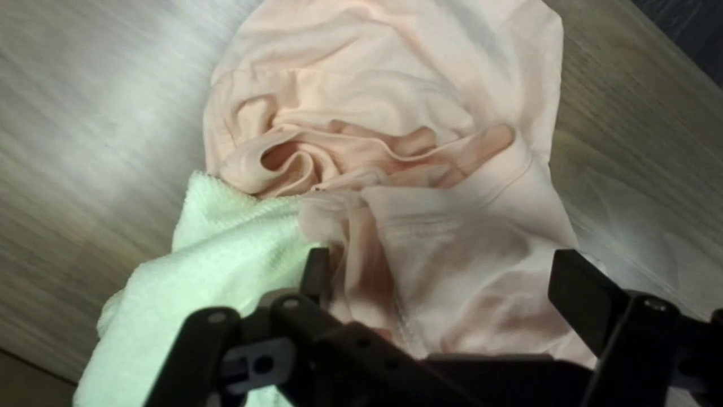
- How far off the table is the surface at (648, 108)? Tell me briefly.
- Its height is 0 centimeters.
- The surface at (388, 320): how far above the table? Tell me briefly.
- It's 9 centimeters up.
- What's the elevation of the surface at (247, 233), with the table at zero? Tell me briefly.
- It's 5 centimeters up.
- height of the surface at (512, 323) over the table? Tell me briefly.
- It's 8 centimeters up.
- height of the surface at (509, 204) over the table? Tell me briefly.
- It's 4 centimeters up.
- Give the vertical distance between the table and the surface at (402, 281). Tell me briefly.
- Its height is 9 centimeters.
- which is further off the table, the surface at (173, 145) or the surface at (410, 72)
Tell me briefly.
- It's the surface at (410, 72).
